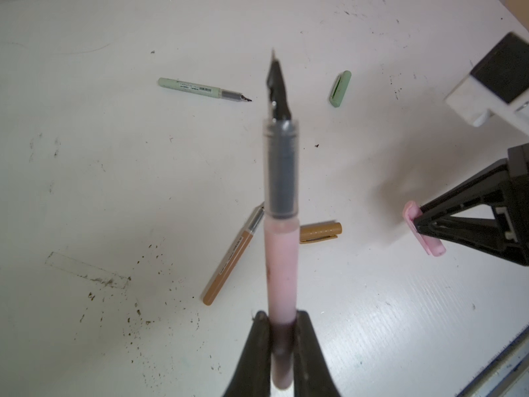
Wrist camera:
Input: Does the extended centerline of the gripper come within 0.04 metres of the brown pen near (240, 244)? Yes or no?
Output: no
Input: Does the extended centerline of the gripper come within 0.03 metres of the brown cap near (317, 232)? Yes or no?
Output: no
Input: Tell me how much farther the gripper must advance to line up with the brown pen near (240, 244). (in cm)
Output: 13
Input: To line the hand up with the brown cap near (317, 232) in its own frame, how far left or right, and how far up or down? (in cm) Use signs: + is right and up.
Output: 4, -6
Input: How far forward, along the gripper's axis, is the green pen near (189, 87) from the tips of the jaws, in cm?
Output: 26
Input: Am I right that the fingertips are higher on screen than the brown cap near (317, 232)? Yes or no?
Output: no
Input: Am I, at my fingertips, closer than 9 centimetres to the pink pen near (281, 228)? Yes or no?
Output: yes
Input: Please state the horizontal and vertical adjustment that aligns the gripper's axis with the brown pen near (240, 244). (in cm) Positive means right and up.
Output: -5, -6
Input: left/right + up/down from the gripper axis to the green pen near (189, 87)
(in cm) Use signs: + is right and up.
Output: -12, 8
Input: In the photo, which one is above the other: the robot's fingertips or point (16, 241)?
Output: point (16, 241)
